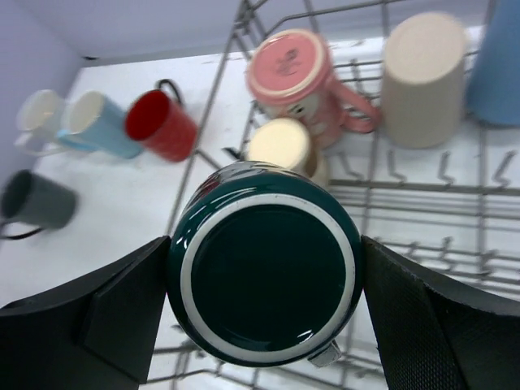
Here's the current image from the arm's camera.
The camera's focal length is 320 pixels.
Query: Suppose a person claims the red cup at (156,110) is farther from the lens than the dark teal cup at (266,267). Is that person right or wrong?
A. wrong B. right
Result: B.
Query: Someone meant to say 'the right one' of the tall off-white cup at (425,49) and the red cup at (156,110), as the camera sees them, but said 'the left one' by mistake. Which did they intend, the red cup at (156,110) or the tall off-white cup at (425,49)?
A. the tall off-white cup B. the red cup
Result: A.
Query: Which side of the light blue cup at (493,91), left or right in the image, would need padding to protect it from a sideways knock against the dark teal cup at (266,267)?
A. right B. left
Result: B.
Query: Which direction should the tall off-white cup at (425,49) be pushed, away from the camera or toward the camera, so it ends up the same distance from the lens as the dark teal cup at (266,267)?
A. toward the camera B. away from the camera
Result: A.
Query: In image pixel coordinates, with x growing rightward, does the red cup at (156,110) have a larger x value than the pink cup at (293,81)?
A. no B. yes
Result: A.
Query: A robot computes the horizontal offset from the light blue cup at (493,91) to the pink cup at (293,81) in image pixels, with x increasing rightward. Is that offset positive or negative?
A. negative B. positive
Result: A.
